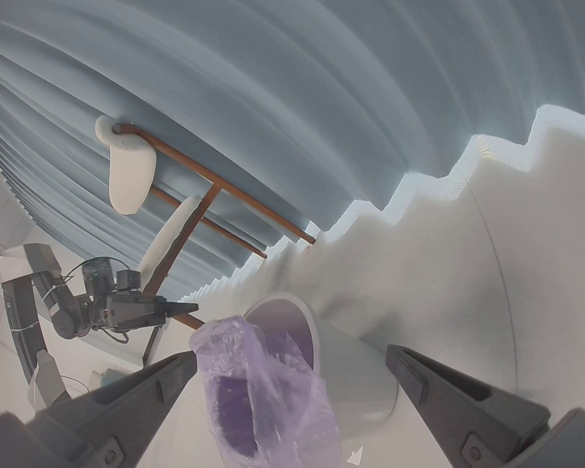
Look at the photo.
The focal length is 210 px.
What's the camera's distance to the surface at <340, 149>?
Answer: 43.9 centimeters
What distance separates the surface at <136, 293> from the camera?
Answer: 27.0 centimeters
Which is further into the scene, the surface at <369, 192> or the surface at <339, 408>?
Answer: the surface at <369, 192>
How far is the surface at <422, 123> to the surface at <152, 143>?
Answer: 66.5 centimeters
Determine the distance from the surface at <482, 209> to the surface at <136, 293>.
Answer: 64.5 centimeters
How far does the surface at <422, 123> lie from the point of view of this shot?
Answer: 33.2 centimeters
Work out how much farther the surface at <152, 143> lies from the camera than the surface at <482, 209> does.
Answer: 17.8 centimeters
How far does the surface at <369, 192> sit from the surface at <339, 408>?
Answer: 46.2 centimeters
